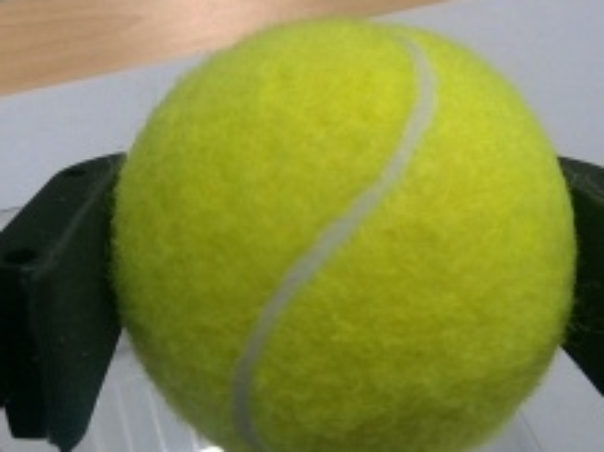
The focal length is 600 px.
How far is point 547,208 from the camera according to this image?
0.082m

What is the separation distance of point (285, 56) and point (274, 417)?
4.9 cm

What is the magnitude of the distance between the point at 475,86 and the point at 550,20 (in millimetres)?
284

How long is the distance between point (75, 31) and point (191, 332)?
31.0cm

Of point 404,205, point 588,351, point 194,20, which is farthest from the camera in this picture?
point 194,20

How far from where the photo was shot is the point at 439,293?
0.074 m

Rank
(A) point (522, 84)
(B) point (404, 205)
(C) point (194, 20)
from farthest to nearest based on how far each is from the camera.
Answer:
(C) point (194, 20)
(A) point (522, 84)
(B) point (404, 205)

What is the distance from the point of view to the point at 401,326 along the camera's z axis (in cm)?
7.4

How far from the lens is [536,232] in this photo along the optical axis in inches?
3.16

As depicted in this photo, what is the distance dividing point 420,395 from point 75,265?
0.163 feet

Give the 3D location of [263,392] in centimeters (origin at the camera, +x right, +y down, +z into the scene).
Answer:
(-0.5, 2.2, 7.8)

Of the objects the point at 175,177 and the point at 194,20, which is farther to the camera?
the point at 194,20

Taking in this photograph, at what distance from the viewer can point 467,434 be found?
0.083m

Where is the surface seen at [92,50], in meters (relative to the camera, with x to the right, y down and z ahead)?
(-0.117, -0.097, 0.334)

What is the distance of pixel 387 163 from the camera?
0.073 metres

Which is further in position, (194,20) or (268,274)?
(194,20)

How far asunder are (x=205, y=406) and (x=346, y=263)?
3.1 cm

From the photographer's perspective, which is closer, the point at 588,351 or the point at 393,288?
the point at 393,288

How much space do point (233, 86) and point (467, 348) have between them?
4.6cm

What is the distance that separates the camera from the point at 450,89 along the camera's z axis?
81 mm

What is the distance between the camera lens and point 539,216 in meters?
0.081

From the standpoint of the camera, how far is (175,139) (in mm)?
84

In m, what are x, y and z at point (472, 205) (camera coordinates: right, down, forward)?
(0.021, -0.003, 0.075)
